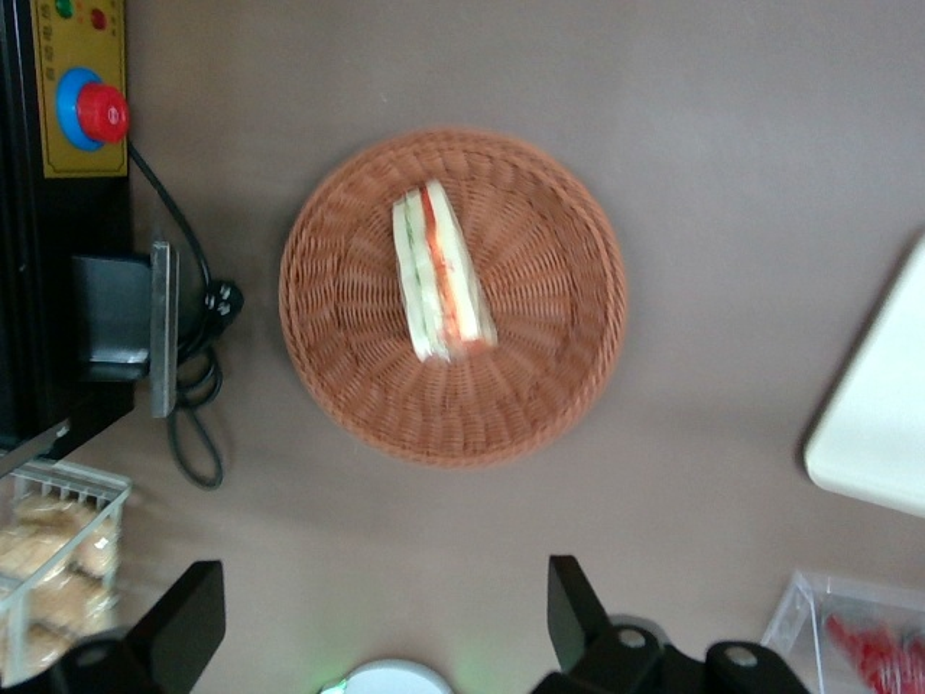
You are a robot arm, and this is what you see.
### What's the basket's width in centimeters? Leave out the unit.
29.2

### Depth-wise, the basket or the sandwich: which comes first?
sandwich

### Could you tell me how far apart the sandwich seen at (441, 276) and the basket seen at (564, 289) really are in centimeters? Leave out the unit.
13.7

